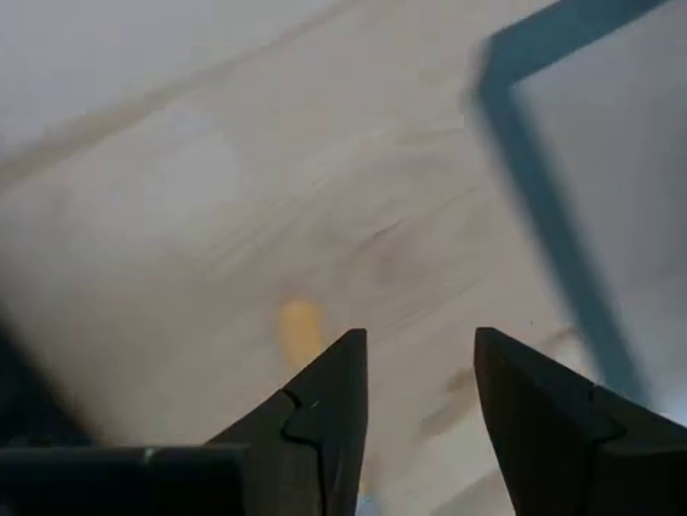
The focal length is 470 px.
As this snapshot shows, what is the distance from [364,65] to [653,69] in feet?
0.480

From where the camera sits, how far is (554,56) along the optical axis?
0.711 feet

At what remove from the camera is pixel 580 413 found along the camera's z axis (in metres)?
0.063

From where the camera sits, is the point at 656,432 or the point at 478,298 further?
the point at 478,298

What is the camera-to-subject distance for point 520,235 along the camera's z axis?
22.9cm

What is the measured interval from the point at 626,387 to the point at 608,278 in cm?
6.5

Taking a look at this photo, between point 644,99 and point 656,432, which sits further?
point 644,99

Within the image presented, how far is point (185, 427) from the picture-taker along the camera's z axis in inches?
9.03

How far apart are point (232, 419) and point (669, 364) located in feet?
0.785

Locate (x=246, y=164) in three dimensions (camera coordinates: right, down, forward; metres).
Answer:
(-0.043, -0.042, 0.213)

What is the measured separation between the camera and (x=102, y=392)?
223 mm

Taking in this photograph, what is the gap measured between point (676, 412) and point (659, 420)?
25.2cm

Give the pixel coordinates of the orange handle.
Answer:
(298, 328)

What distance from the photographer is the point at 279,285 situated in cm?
22.3

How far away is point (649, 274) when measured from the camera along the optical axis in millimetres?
238

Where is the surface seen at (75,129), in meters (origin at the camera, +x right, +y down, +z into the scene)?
(-0.114, -0.055, 0.206)

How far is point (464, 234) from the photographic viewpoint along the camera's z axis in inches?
8.91
